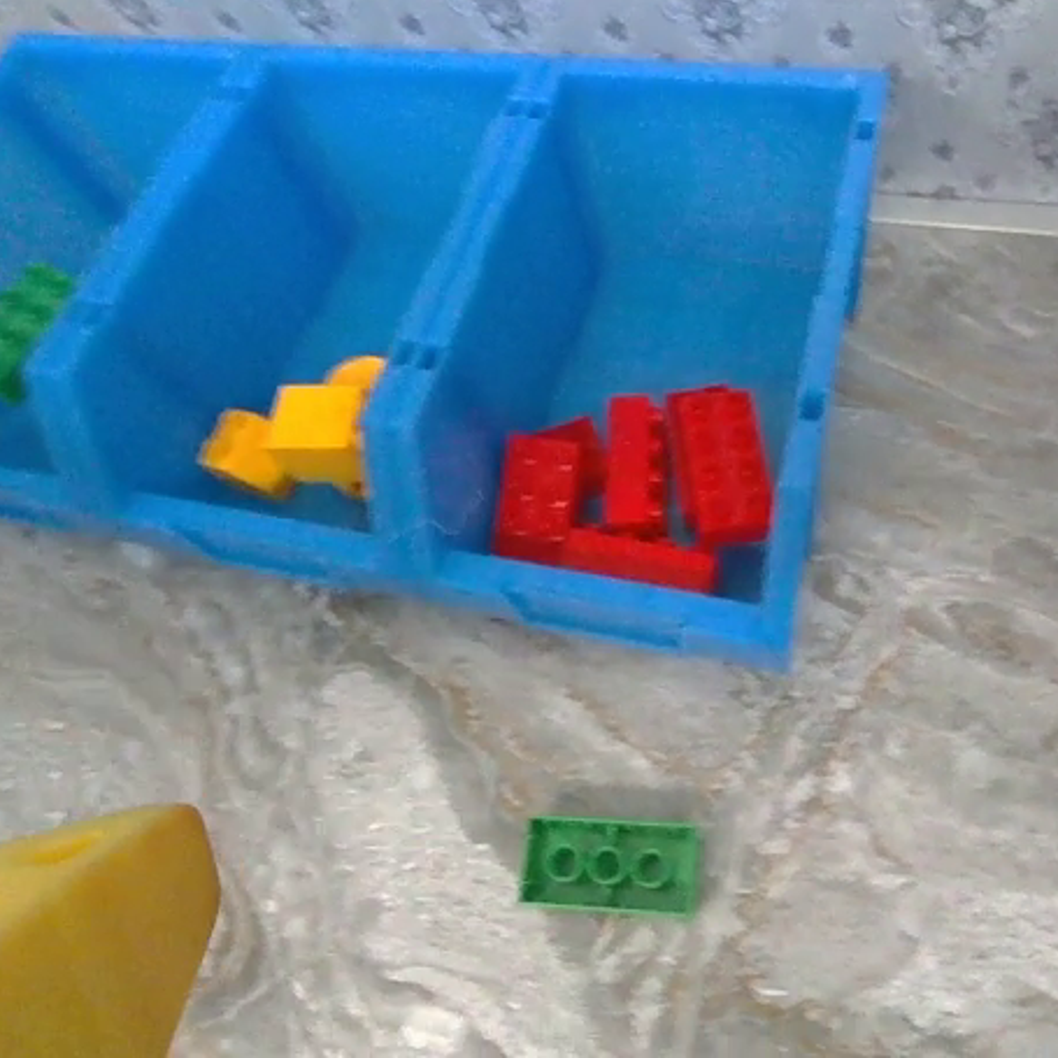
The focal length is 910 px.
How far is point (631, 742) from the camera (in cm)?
37.3
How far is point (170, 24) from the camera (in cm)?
52.9
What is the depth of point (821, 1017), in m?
0.32
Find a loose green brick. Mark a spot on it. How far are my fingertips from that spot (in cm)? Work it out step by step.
Where the fingertips would meet: pixel (662, 844), depth ≈ 9.3 cm
Loose green brick: pixel (610, 863), depth ≈ 33.4 cm
Ahead = object depth − fingertip depth = 33.4 − 9.3 = 24.1 cm
Right of the fingertips ≈ -1.6 cm
Down from the fingertips ≈ 9.9 cm
Total distance = √(ahead² + right² + down²) = √(24.1² + (-1.6)² + 9.9²) = 26.1 cm
